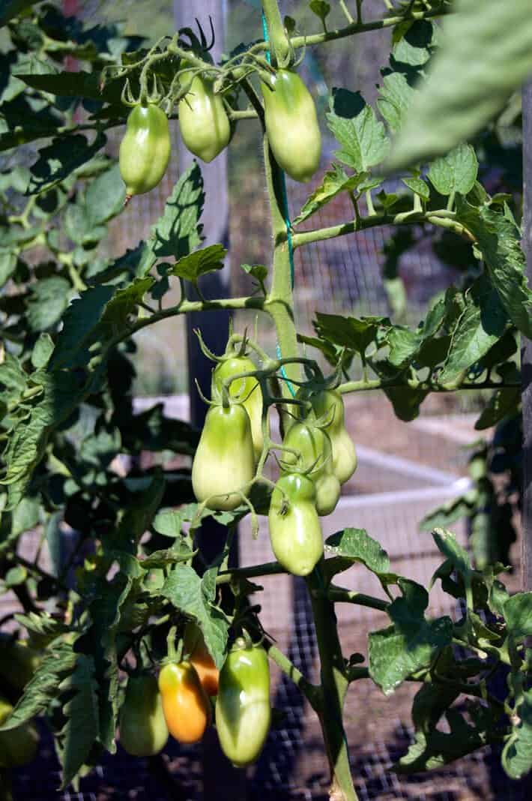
> The orange tomato at pixel 184,702: how long in cm?
around 5.1 centimetres
> The small unripe tomato at pixel 244,704 — real length in cm?
around 7.3 centimetres
> Is the breadth of the cluster of tomatoes at pixel 297,462 smaller than 7 centimetres?
no
